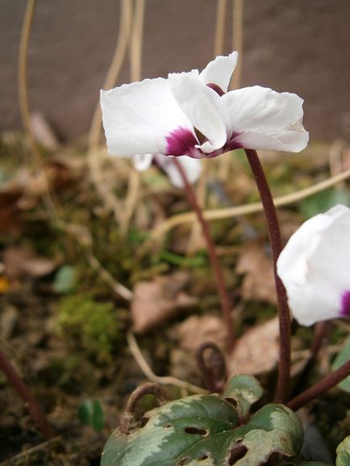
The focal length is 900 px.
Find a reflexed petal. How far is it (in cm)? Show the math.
Pixel: (140, 117)
Opposite edges: (105, 129), (177, 105)
Span in the image = sqrt((177 - 105)^2 + (129 - 105)^2) = 76 px
Physical span ≈ 1.1 cm
Depth = focal length * physical span / span in the image = 900 * 1.1 / 76 = 13.0 cm
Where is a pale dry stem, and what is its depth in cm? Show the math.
Pixel: (152, 375)
Opposite edges: (127, 343), (204, 394)
Span in the image = sqrt((204 - 127)^2 + (394 - 343)^2) = 92 px
Physical span ≈ 2.0 cm
Depth = focal length * physical span / span in the image = 900 * 2.0 / 92 = 19.6 cm
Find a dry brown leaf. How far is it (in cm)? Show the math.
Pixel: (192, 343)
Opposite edges: (172, 375), (213, 315)
Span in the image = sqrt((213 - 172)^2 + (375 - 315)^2) = 73 px
Physical span ≈ 1.6 cm
Depth = focal length * physical span / span in the image = 900 * 1.6 / 73 = 19.7 cm
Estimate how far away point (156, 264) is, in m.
0.227
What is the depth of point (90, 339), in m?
0.202
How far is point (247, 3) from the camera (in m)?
0.260
